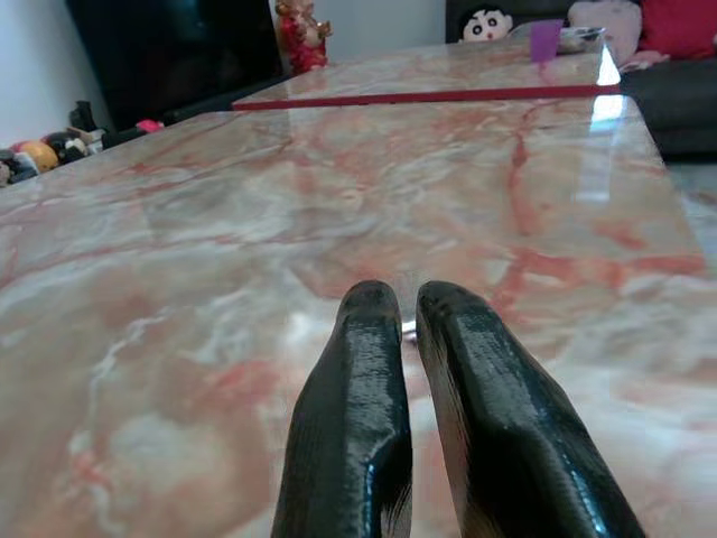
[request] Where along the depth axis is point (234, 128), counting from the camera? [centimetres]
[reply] 86.1
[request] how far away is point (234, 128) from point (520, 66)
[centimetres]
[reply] 67.5
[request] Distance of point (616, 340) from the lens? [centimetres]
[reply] 24.8
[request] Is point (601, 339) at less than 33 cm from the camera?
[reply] yep
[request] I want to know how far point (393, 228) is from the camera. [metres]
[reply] 0.402
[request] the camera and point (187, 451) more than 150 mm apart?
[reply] yep
